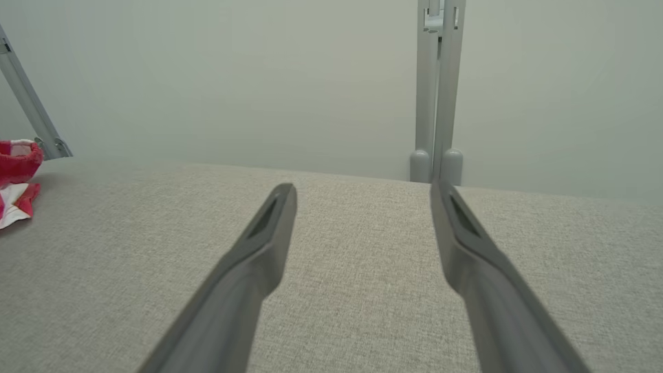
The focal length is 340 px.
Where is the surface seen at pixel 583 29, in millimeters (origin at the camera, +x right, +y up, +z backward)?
(380, 236, -464)

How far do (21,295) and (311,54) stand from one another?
50.5 cm

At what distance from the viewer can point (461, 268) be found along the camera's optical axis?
0.083m

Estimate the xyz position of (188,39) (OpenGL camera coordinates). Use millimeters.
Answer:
(-274, 284, -649)

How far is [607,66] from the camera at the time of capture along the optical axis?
1.577ft

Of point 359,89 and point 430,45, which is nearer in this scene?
point 430,45

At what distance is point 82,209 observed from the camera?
1.204 ft

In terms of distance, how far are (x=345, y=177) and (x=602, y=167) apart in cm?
50.3

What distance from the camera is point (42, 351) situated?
8.96 inches

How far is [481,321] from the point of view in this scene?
0.071m

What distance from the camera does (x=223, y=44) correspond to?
0.636 meters

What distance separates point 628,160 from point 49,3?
115.9cm

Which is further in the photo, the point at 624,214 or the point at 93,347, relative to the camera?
the point at 624,214

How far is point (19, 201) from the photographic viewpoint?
0.370 m

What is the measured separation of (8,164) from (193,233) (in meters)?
0.251

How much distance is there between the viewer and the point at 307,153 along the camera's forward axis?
0.726 metres

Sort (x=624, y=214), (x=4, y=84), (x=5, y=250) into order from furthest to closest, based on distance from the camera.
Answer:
(x=4, y=84)
(x=5, y=250)
(x=624, y=214)

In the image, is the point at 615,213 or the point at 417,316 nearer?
the point at 417,316

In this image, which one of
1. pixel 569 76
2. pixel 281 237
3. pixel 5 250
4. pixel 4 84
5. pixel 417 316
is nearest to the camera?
pixel 281 237

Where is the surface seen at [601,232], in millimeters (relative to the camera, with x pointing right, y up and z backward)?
(219, -38, -260)

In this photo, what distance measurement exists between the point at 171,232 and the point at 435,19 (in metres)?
0.483

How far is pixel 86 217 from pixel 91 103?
60.4cm

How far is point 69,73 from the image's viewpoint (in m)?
0.778
